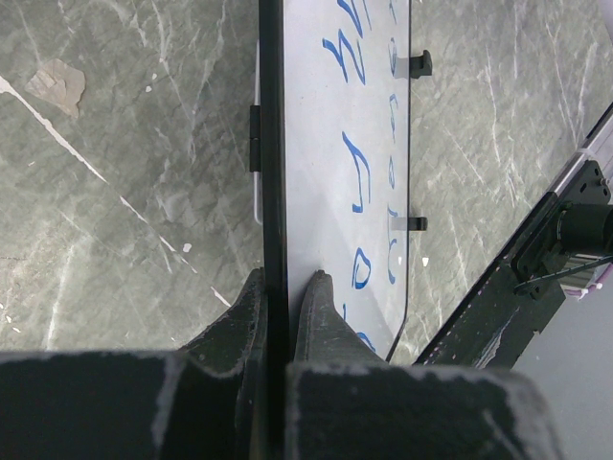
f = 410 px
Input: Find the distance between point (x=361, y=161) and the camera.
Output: 19.7 cm
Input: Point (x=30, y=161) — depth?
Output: 27.6 cm
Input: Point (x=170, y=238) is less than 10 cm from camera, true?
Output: no
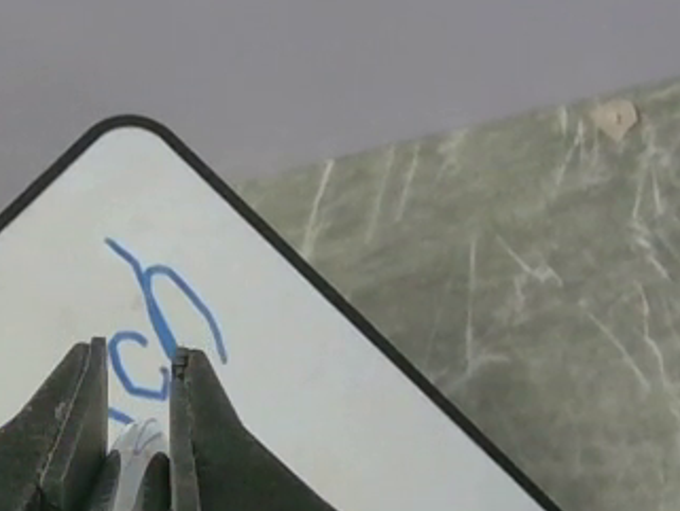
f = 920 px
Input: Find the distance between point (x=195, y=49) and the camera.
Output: 61.1 cm
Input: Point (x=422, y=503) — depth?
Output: 38.9 cm
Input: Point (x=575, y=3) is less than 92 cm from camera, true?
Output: yes
